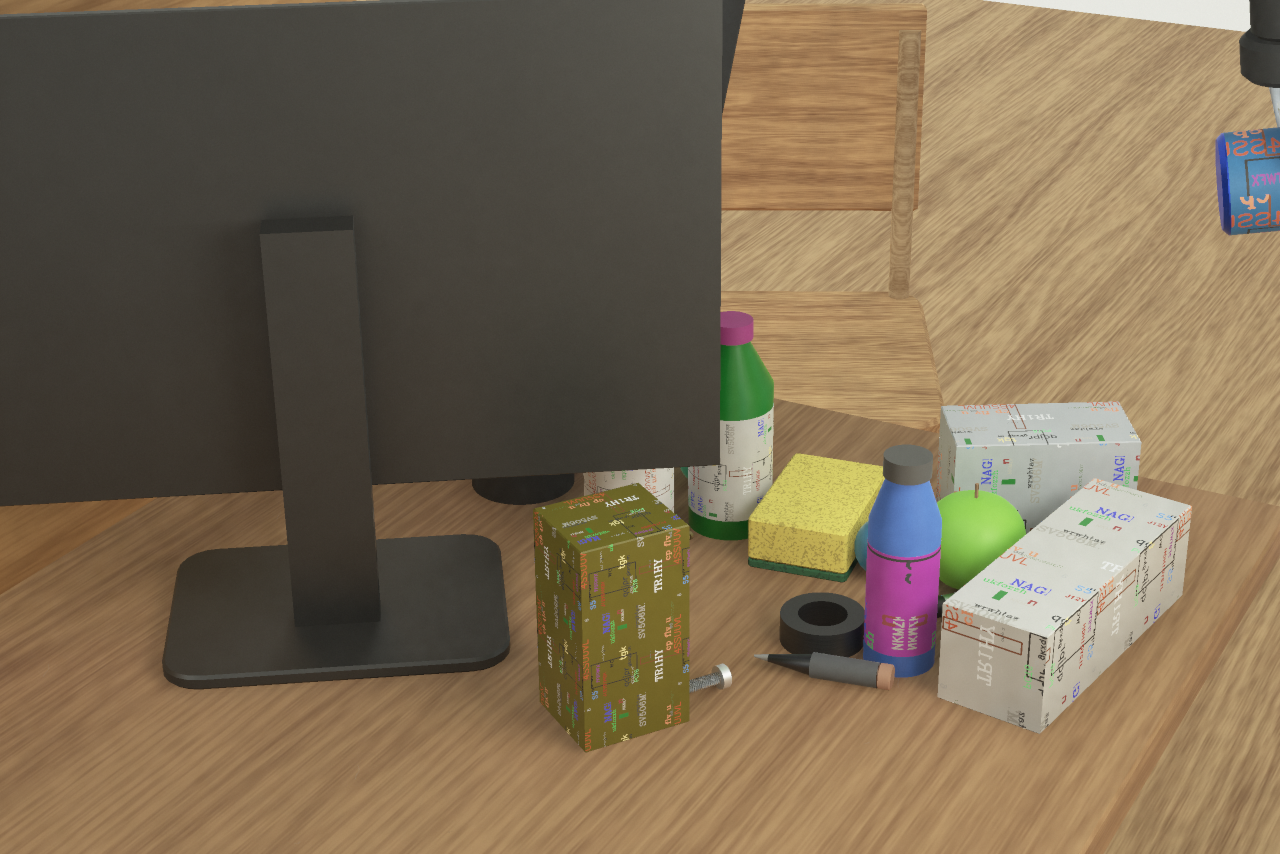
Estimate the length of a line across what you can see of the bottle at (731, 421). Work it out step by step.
Actual span ≈ 16.3 cm
Edges: (729, 540), (733, 311)
Apparent span = √((733 − 729)² + (540 − 311)²) = 229 px
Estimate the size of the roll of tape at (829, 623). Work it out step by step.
Actual span ≈ 5.3 cm
Edges: (780, 622), (863, 625)
Apparent span = √((863 − 780)² + (625 − 622)²) = 83 px
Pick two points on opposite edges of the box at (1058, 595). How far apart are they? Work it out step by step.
Actual span ≈ 9.6 cm
Edges: (1012, 547), (1118, 656)
Apparent span = √((1118 − 1012)² + (656 − 547)²) = 152 px
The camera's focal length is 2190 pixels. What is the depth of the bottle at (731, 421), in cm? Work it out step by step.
Depth = focal length × actual span ÷ apparent span = 2190 × 16.3 ÷ 229 = 155.9 cm
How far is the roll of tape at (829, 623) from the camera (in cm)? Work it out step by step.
Depth = focal length × actual span ÷ apparent span = 2190 × 5.3 ÷ 83 = 139.8 cm
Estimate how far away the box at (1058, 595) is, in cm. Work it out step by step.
Depth = focal length × actual span ÷ apparent span = 2190 × 9.6 ÷ 152 = 138.3 cm
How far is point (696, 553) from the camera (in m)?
1.522
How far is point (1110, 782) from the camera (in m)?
1.268
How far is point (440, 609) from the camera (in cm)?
143.6
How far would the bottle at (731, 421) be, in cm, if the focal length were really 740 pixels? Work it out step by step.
Depth = focal length × actual span ÷ apparent span = 740 × 16.3 ÷ 229 = 52.7 cm
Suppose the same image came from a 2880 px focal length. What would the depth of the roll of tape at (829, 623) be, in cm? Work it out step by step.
Depth = focal length × actual span ÷ apparent span = 2880 × 5.3 ÷ 83 = 183.9 cm
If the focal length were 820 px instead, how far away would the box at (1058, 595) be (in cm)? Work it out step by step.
Depth = focal length × actual span ÷ apparent span = 820 × 9.6 ÷ 152 = 51.8 cm
